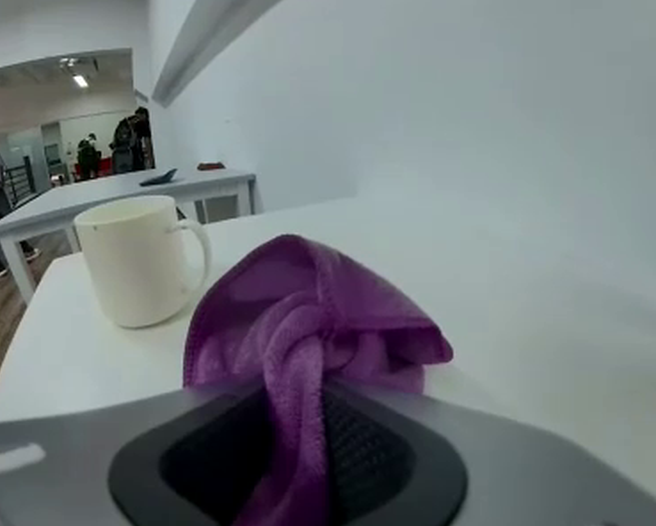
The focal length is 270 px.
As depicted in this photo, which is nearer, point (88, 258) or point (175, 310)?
point (88, 258)

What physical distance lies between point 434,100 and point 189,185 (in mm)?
828

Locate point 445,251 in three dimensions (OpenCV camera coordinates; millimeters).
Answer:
(155, -14, 341)

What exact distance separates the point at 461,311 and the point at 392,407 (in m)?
0.176

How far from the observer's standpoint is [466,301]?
24.3 cm

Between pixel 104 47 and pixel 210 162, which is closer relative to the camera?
pixel 210 162

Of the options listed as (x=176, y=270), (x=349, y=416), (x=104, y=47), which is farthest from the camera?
(x=104, y=47)

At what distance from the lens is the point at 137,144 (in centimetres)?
263.7

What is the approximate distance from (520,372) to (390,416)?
150mm

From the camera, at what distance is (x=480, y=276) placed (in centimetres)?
28.6

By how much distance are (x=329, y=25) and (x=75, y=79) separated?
4.469 meters

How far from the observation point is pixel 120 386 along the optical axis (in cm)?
13.8

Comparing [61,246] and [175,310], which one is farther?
[61,246]

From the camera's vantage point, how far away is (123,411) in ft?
0.203

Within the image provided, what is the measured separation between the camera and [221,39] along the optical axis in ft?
3.037

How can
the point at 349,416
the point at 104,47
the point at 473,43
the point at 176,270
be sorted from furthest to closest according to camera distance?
1. the point at 104,47
2. the point at 473,43
3. the point at 176,270
4. the point at 349,416

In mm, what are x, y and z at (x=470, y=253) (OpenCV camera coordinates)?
(188, -11, 335)

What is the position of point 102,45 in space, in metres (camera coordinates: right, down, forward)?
(-2.421, -2.380, 1.738)

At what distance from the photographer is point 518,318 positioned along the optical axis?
21.8 cm

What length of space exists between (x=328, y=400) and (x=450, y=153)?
0.423m

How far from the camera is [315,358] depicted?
0.101 metres

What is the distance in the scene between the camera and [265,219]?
0.431 meters

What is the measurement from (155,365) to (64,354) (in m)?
0.086
